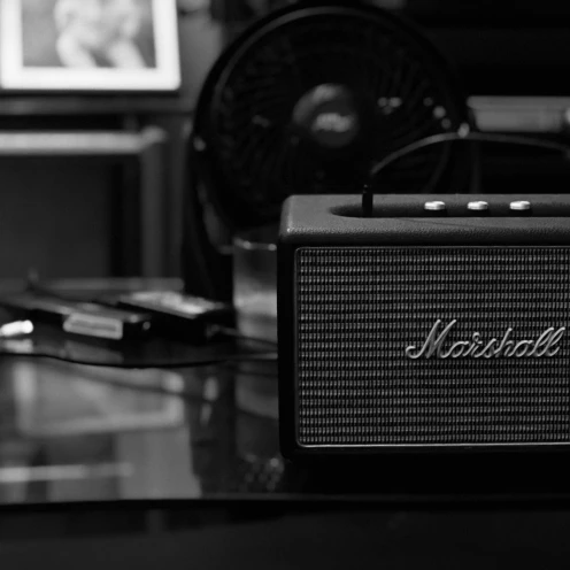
**Question:** How much distance separates the camera from the fan hub? Answer in cm.
**Answer:** Estimated at 167.7 centimeters.

**Question:** Hey, how wide's the fan hub? Answer in cm.
**Answer:** It measures about 5.7 centimeters.

**Question:** What is the distance between the marshall logo script at (485, 347) and the speaker top panel at (483, 218), measured point to point? Answer in cm.
**Answer:** Best guess: 8.4 centimeters.

**Question:** What's the biggest dimension of the marshall logo script? Answer in cm.
**Answer:** It's about 9.8 centimeters long.

**Question:** Let me know the depth of the speaker grille cloth. Answer in cm.
**Answer:** It's roughly 117.3 centimeters from the lens.

